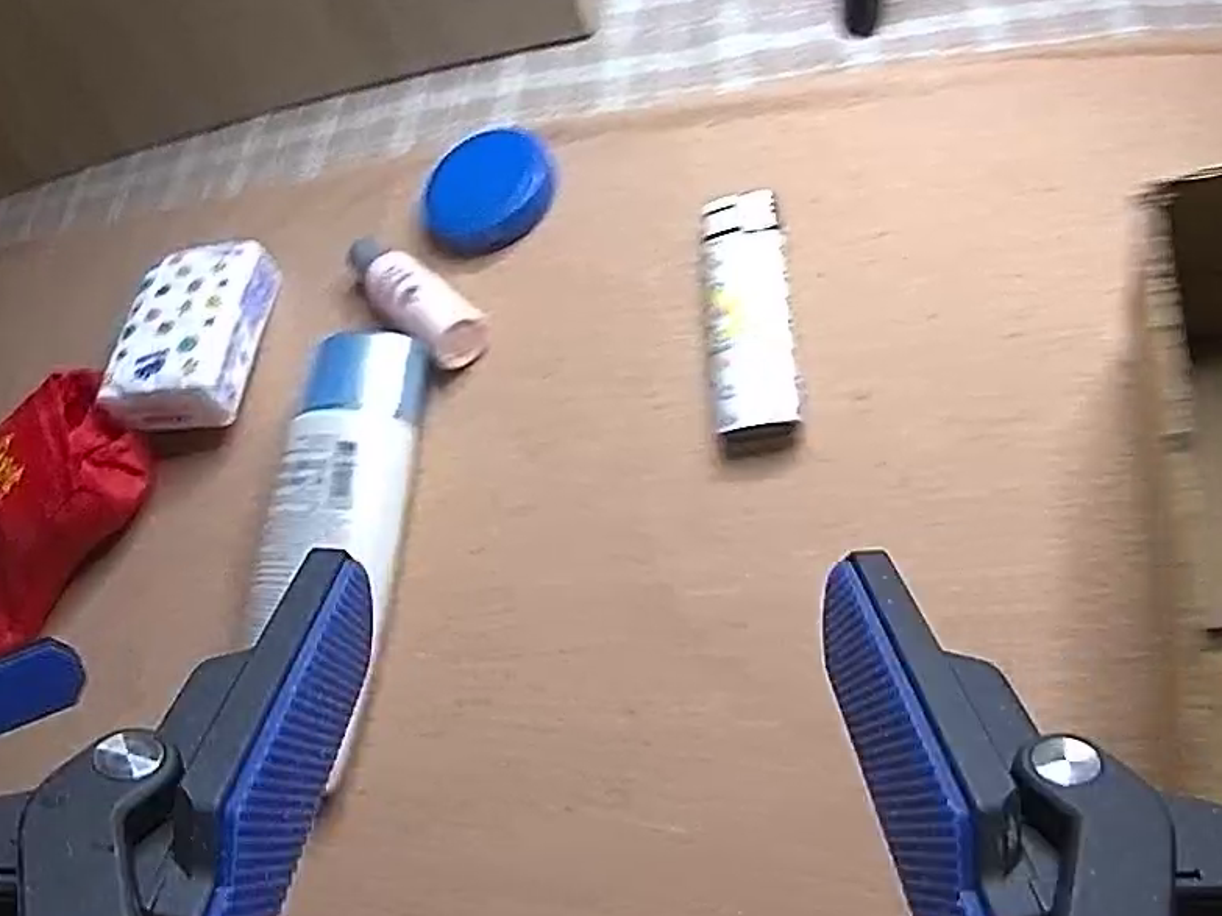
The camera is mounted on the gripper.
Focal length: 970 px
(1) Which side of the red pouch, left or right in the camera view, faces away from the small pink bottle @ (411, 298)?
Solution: left
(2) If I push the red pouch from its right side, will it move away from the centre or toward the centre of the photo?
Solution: away from the centre
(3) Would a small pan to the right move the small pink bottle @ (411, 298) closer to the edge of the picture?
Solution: yes
